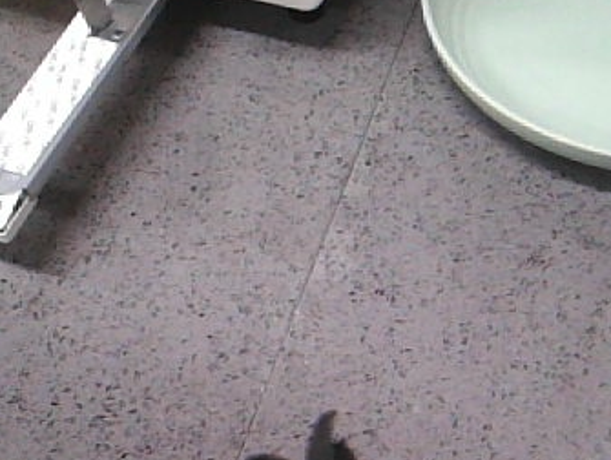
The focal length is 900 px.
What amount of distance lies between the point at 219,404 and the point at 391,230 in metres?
0.101

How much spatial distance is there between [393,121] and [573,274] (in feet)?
0.347

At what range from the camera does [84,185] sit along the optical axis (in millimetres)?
387

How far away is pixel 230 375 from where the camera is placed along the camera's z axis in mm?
331

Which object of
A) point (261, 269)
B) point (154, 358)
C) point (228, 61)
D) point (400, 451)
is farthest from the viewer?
point (228, 61)

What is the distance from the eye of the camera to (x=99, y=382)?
1.086 feet

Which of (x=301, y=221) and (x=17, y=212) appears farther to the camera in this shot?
(x=301, y=221)

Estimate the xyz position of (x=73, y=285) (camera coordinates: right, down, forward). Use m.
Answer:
(-0.093, 0.022, 0.357)

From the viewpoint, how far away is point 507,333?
0.338m

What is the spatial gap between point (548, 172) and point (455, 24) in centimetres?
8.7

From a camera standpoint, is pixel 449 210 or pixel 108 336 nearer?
pixel 108 336

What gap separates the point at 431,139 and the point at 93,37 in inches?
5.94

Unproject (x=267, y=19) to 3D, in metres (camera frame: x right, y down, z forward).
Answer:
(-0.019, -0.103, 0.446)

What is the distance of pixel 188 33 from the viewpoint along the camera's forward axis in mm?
442

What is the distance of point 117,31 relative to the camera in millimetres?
384

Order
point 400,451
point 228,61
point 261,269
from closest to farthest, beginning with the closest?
point 400,451 < point 261,269 < point 228,61

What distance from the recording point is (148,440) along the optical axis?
31.7cm

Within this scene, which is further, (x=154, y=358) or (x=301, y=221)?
(x=301, y=221)

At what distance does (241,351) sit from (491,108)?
0.141 metres

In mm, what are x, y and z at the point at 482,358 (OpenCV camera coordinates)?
(65, 48, 332)

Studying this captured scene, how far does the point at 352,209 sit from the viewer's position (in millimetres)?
375

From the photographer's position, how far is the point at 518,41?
0.423 metres

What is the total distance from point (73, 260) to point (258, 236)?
76 mm
